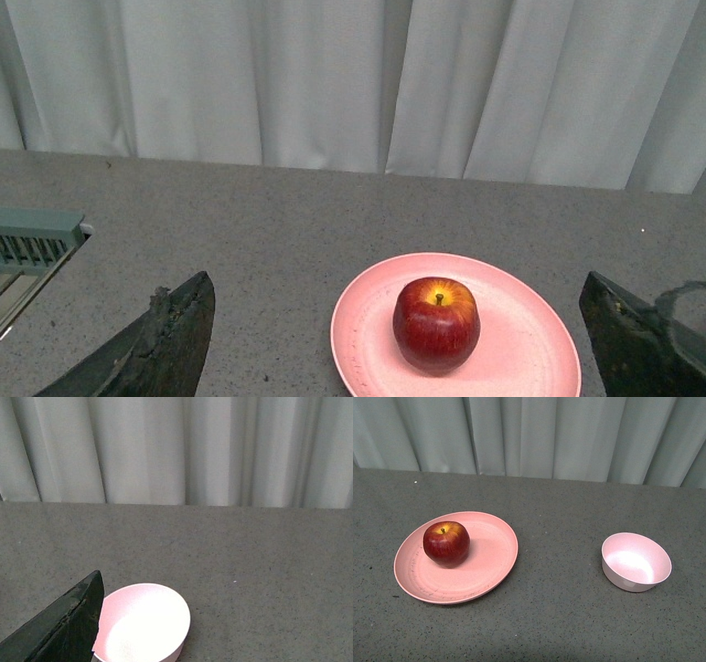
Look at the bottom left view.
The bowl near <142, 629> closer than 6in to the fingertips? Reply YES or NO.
NO
